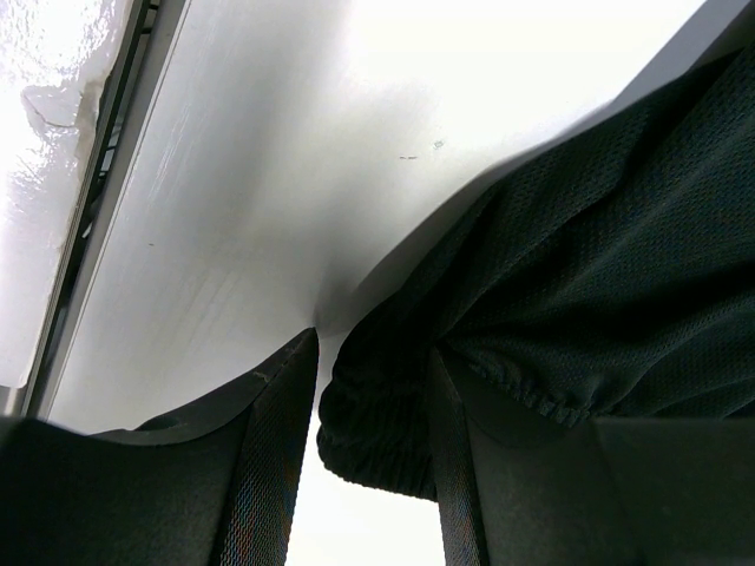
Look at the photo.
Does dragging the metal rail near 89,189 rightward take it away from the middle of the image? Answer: no
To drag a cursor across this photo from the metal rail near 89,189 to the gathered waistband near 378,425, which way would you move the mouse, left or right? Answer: right
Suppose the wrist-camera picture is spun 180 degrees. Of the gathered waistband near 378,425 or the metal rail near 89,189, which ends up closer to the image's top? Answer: the gathered waistband
